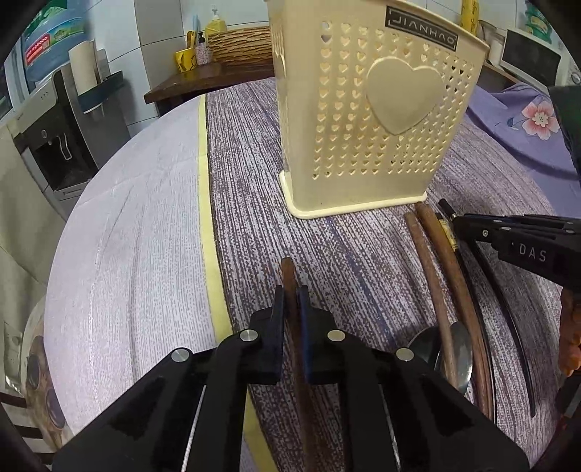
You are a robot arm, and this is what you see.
[request] Tell me the distance between the camera and the point at column 254, row 351.
[reply] 0.075 m
[request] Are the camera and the point at column 313, row 198 more than 0.07 m apart? Write 1 for yes and 0 for no.
[reply] 1
[request] How much distance separates the camera from the brown wooden chopstick at column 287, row 270?
[reply] 0.136 m
[request] What's the depth to the point at column 273, row 159?
[reply] 0.215 m
